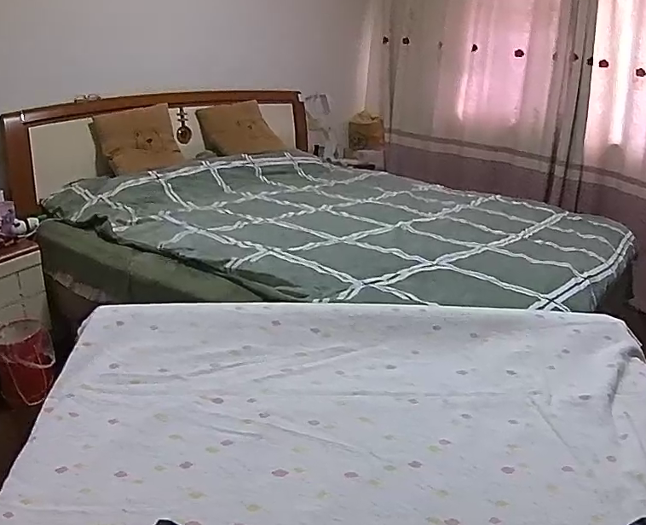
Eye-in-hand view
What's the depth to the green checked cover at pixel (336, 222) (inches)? 73.2 in
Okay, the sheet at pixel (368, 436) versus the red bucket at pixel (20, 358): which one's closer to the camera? the sheet
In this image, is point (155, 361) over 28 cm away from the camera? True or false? true
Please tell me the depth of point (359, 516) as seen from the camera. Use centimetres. 31.0 cm
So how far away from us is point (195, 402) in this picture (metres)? 0.434 m
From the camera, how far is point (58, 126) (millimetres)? 2151 mm
